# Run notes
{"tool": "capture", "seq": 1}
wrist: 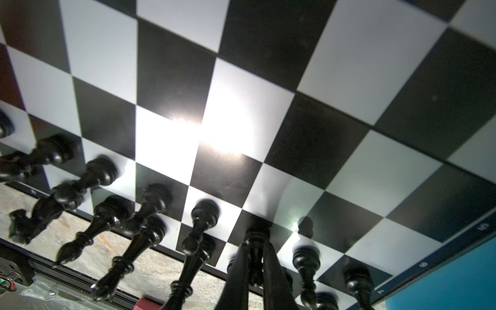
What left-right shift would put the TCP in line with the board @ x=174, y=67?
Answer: 3.1 centimeters to the left to line up with the board @ x=174, y=67.
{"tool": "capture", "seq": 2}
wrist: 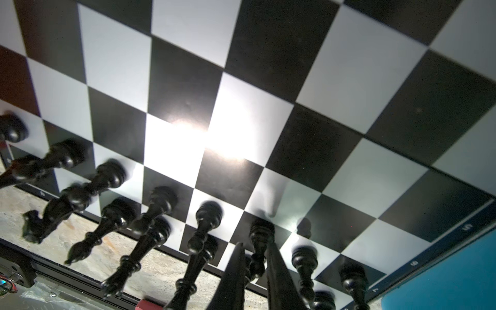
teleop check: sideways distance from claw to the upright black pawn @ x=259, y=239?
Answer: About 0.4 centimeters to the right.
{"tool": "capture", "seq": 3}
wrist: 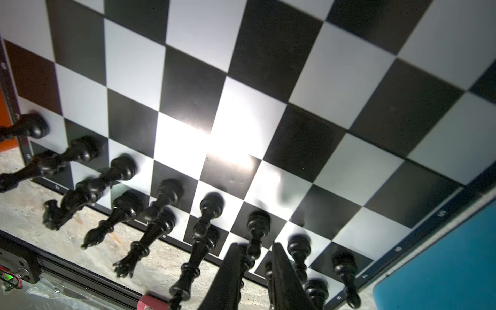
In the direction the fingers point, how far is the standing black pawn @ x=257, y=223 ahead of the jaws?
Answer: Approx. 2.0 centimeters.
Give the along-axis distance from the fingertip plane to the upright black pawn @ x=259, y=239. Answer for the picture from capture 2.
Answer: Roughly 0.8 centimeters.
